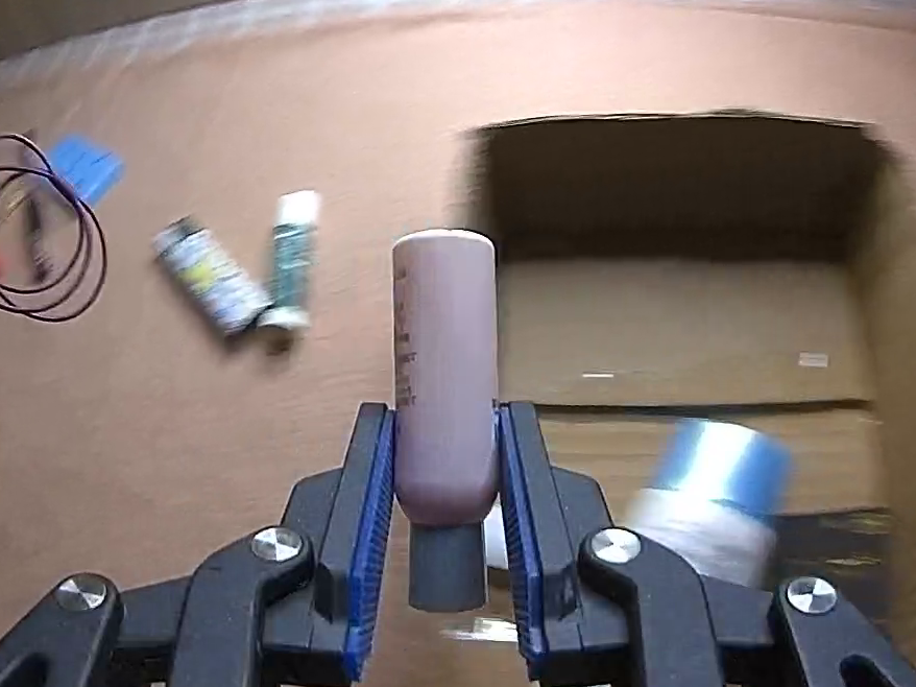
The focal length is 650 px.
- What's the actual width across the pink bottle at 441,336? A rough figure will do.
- That'd be about 0.02 m.
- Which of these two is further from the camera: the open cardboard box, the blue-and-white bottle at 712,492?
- It's the open cardboard box.
